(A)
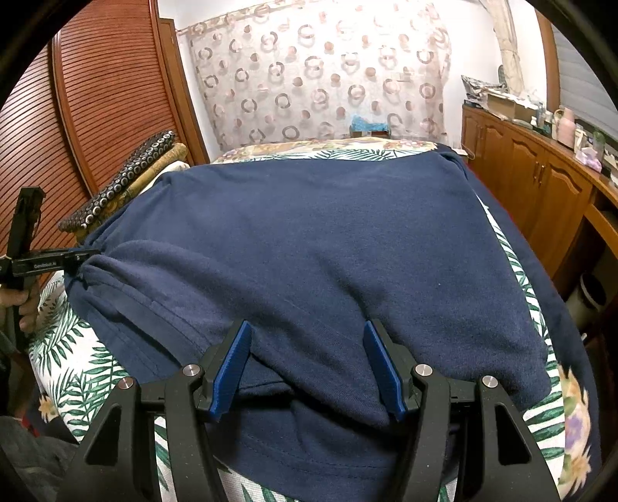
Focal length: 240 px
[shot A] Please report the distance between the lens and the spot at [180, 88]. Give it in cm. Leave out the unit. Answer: 100.2
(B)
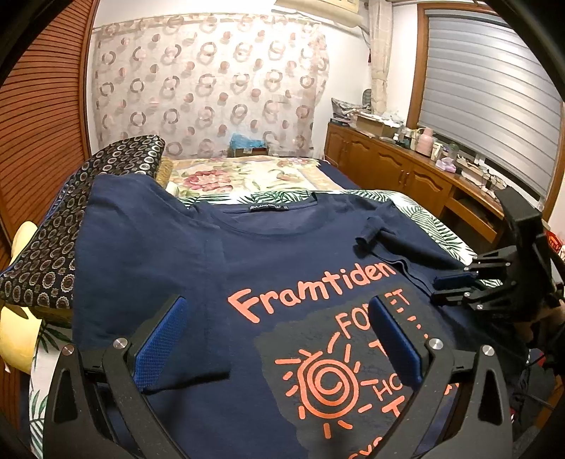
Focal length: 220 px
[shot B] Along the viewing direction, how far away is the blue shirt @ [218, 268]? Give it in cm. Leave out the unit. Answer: 21.0
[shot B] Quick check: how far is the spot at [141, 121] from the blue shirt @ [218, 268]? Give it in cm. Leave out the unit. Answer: 198.1
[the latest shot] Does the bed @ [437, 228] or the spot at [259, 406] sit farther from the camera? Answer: bed @ [437, 228]
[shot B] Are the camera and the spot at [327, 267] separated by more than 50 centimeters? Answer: no
